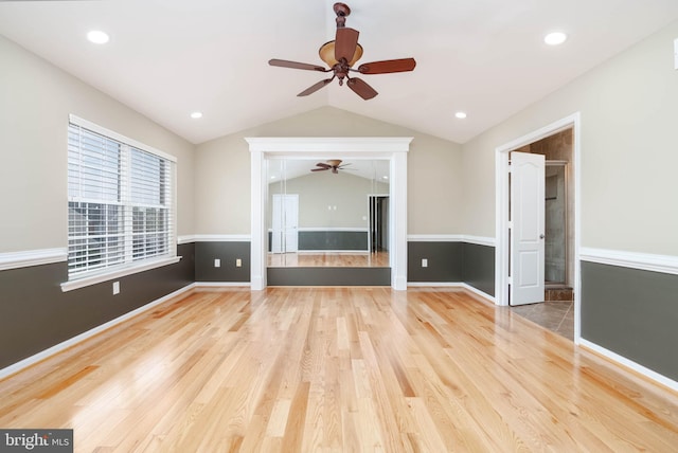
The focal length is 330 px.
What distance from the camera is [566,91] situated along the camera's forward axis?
3148 mm

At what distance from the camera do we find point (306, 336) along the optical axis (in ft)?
10.5

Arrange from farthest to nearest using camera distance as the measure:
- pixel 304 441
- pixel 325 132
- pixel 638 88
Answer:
pixel 325 132 → pixel 638 88 → pixel 304 441

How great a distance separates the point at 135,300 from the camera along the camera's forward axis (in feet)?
12.7

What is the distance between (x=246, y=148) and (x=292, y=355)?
3.79 meters

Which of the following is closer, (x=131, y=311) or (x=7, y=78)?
(x=7, y=78)

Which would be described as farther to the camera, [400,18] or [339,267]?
[339,267]

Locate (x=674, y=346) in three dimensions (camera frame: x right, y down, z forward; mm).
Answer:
(2213, 794, 2189)

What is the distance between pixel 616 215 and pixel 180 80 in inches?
166

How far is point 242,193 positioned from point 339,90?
225 cm

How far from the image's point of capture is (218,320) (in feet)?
12.2

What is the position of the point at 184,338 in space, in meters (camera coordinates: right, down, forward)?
(-1.45, 1.05, 3.12)

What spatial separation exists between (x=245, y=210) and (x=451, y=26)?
3953 mm

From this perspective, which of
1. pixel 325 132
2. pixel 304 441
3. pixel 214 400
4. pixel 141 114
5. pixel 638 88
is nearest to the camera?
pixel 304 441

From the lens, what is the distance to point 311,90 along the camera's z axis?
3211mm

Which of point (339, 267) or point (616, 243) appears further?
point (339, 267)

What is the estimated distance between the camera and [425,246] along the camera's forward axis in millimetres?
5562

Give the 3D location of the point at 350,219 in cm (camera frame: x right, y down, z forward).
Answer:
(21, -13, 616)

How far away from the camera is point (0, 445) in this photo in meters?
1.63

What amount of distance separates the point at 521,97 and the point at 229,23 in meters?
3.04

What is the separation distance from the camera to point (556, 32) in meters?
2.48

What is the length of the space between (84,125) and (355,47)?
8.52 ft

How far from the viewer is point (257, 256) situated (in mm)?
5336
